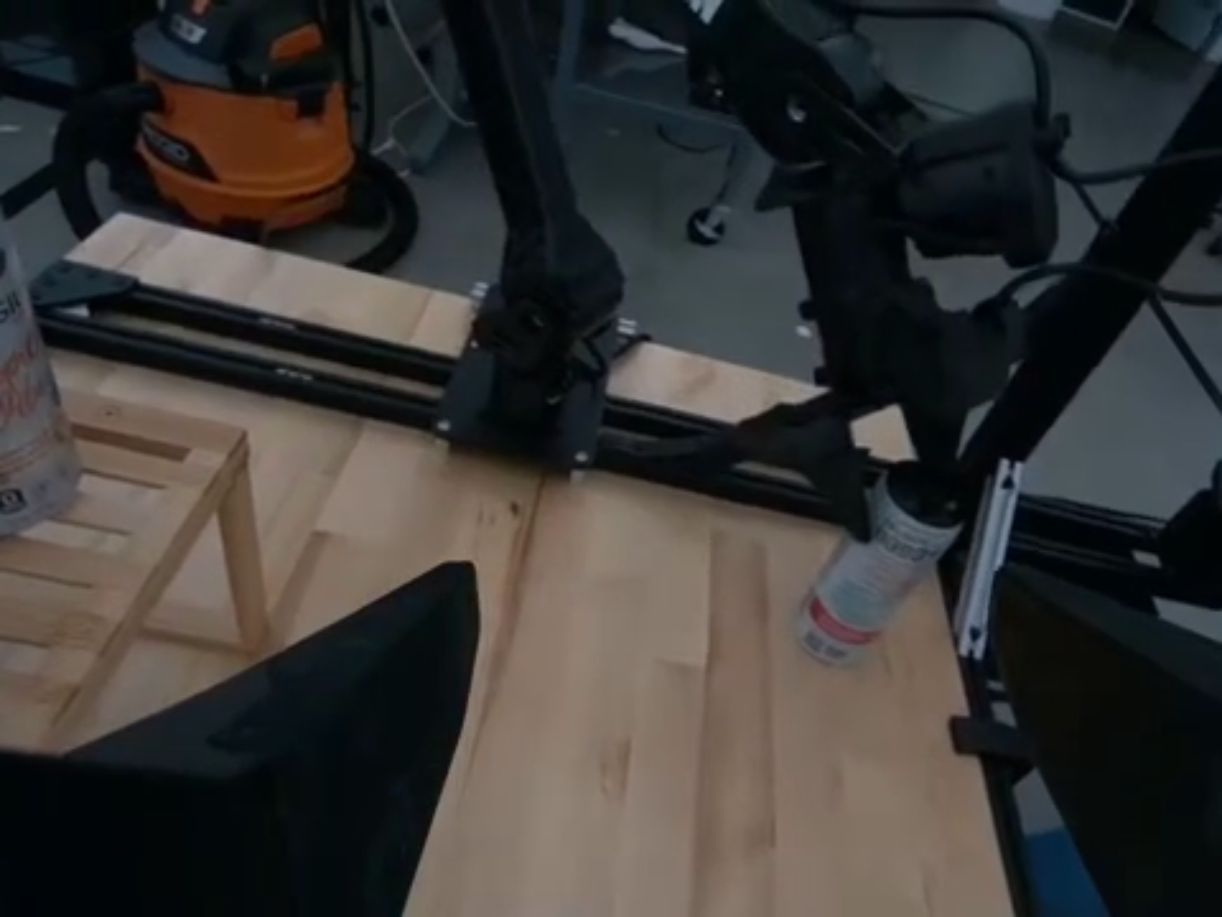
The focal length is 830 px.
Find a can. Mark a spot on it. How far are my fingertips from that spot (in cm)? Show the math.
Where the fingertips would meet: at (754, 611), depth ≈ 11.0 cm
Can: at (879, 569), depth ≈ 52.0 cm
Forward = object depth - fingertip depth = 52.0 - 11.0 = 41.0 cm
Right of the fingertips ≈ 11.7 cm
Down from the fingertips ≈ 4.5 cm
Distance = √(forward² + right² + down²) = √(41.0² + 11.7² + 4.5²) = 42.9 cm
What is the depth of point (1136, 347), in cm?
319.2
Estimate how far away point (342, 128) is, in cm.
215.0
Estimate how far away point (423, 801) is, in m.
0.087
